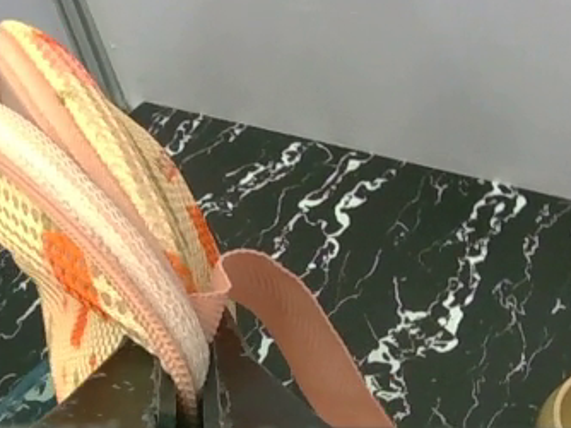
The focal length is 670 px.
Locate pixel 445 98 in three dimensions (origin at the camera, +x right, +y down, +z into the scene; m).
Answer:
(0.152, -0.111, 0.672)

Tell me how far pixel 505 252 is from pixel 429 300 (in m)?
0.087

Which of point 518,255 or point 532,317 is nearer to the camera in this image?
point 532,317

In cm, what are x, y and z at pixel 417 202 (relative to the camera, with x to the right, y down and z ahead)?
(13.2, -1.1, 70.1)

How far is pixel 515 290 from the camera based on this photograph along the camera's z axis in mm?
601

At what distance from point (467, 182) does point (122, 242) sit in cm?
64.6

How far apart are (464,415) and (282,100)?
0.418 meters

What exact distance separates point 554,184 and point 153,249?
0.632 meters

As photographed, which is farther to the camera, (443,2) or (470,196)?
(470,196)

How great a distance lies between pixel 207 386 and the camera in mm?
95

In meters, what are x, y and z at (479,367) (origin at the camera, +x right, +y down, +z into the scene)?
(0.152, 0.122, 0.550)

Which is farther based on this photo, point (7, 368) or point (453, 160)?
point (453, 160)

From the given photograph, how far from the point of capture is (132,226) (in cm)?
10.3

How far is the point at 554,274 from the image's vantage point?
60.8 centimetres

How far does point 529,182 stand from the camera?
0.687 metres

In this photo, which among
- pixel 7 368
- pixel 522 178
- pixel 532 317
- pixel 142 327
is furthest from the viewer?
pixel 522 178

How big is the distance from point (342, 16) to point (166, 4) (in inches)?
9.24

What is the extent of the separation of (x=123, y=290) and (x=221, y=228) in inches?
24.57

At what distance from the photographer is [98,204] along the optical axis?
0.102 metres

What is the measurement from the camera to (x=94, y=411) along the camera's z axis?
8.0 centimetres

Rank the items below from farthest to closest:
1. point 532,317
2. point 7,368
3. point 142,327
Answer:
point 7,368 > point 532,317 > point 142,327

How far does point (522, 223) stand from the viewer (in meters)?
0.659

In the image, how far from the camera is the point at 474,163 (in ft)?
2.319
